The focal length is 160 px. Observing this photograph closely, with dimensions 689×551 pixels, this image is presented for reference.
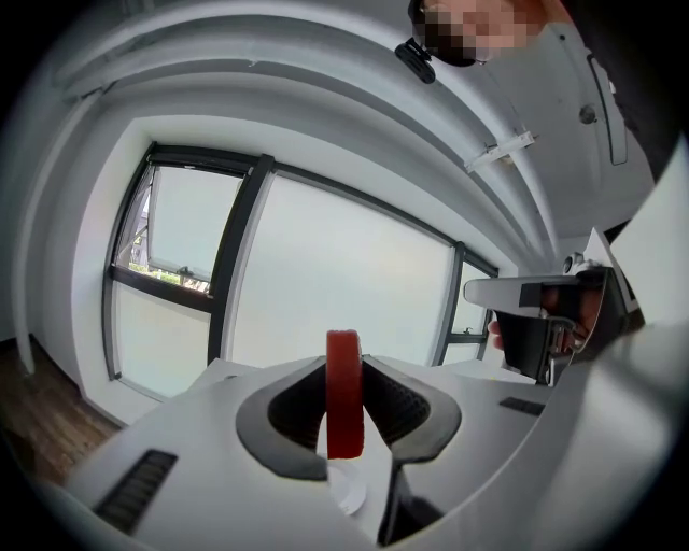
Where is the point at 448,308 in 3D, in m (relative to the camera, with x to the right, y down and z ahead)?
(0.914, 0.278, 1.288)

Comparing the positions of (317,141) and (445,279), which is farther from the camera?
(445,279)

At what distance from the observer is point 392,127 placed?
0.67 metres

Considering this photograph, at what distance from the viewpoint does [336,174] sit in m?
0.85

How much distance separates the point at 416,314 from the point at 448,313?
0.35 m

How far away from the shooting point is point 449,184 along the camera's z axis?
0.88m

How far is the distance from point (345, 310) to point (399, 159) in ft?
3.07

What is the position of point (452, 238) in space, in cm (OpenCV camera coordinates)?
(94.0, -33.7, 125.2)

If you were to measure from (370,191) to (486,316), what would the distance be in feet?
6.28

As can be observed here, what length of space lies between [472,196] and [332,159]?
40.47 inches

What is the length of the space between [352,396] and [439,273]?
4.865 ft

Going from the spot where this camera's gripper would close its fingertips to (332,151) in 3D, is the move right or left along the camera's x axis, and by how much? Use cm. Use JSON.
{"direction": "left", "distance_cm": 6.9}

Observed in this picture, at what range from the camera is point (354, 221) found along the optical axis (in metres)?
1.03

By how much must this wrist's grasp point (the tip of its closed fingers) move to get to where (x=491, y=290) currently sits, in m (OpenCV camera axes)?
(0.125, -0.042, 0.008)

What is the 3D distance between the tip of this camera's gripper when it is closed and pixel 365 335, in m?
1.03

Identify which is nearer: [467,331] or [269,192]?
[269,192]

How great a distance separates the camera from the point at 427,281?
1253 mm

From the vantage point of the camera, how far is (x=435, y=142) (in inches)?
26.43

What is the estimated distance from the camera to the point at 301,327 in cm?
93.1

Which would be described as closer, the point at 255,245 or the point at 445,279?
the point at 255,245

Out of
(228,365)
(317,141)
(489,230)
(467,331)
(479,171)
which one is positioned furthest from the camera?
(467,331)

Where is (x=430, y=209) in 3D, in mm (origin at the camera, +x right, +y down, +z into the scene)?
(559, -445, 955)

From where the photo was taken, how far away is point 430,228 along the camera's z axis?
3.833 ft

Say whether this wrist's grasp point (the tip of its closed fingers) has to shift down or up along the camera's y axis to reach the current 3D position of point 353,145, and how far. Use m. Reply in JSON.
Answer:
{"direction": "up", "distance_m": 0.683}

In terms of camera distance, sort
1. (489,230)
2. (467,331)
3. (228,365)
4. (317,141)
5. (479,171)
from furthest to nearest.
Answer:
(467,331) > (489,230) > (479,171) > (317,141) > (228,365)

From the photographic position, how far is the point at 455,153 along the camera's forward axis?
0.68 m

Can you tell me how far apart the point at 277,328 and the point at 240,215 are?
65.3cm
